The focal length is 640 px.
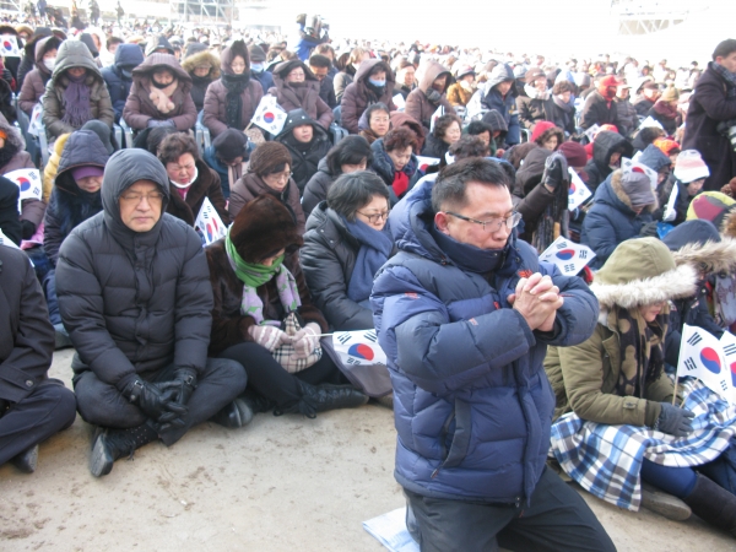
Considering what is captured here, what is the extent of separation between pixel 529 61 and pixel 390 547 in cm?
2752

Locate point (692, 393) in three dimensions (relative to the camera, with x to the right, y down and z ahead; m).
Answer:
(1.74, 0.63, 3.44)

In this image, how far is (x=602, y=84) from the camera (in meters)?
10.9

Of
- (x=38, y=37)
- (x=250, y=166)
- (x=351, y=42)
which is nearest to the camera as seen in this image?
(x=250, y=166)

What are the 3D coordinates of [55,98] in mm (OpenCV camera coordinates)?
(-3356, -1905, 6910)

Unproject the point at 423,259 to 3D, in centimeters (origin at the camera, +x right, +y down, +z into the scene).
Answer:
(20, -6, 231)

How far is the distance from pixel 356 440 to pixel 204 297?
1.15m

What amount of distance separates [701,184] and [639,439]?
480 centimetres

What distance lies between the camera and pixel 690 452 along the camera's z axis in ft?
10.3

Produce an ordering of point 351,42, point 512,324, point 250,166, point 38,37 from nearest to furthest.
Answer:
point 512,324
point 250,166
point 38,37
point 351,42

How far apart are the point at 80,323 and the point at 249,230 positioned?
993 millimetres

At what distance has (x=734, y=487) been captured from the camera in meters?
3.14

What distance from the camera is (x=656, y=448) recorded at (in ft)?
10.2

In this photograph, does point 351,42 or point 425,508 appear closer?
point 425,508

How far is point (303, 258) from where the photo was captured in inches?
167

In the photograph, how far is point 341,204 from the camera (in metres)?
4.18

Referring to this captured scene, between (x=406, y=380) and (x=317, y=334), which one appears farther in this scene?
(x=317, y=334)

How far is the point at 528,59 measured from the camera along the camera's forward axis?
28.2 metres

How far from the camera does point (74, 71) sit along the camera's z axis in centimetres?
698

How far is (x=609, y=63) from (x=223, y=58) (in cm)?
1982

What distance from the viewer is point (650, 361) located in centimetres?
340

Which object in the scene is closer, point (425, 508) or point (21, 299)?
point (425, 508)

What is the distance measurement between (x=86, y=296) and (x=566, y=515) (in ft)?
7.90
